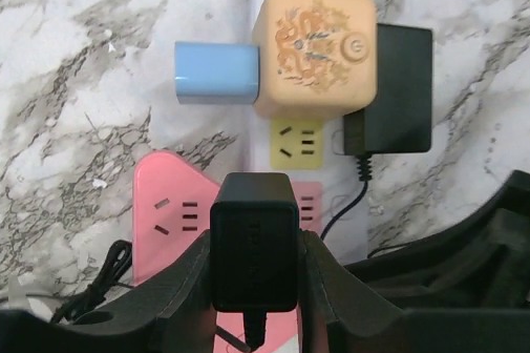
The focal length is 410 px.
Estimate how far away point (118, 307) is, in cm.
8.1
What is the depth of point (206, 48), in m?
0.20
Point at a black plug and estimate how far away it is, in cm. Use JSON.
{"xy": [253, 246], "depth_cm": 13.4}
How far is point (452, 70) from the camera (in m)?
0.31
